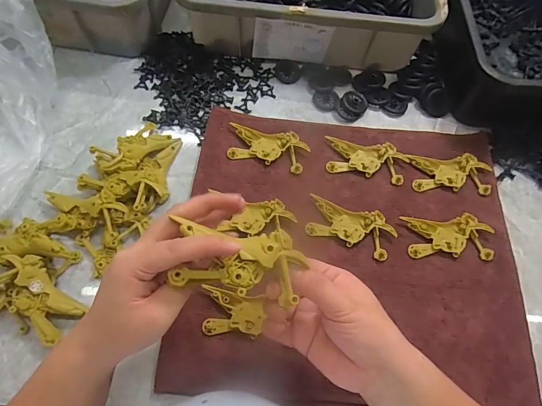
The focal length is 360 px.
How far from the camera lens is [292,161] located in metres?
0.457

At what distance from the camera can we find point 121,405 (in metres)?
0.347

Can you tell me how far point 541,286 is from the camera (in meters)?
0.419

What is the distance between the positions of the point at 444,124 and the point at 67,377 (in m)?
0.526

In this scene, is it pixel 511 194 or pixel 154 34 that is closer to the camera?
pixel 511 194

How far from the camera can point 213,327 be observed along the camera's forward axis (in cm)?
37.0

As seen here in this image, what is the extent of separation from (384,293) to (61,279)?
14.03 inches

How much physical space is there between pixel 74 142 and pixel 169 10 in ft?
0.889

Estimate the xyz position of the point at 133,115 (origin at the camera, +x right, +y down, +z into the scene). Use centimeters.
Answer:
(-18.9, -12.0, 49.0)

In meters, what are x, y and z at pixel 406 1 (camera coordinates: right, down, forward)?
(0.209, -0.310, 0.548)

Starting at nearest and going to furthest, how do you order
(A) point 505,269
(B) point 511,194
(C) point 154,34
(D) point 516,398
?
1. (D) point 516,398
2. (A) point 505,269
3. (B) point 511,194
4. (C) point 154,34

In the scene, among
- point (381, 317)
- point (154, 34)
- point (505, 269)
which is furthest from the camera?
point (154, 34)

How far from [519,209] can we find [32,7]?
0.653m

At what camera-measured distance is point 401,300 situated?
0.395 metres

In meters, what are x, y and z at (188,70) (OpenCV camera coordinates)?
(-0.117, -0.189, 0.507)

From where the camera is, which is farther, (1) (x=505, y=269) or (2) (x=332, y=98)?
(2) (x=332, y=98)

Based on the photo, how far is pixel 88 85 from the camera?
0.507m

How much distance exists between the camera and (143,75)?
1.694 feet

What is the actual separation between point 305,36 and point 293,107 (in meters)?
0.097

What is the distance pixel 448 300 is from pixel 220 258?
0.938 ft

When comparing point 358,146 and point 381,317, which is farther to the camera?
point 358,146

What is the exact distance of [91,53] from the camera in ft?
1.710

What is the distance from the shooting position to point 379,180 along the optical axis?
457 millimetres
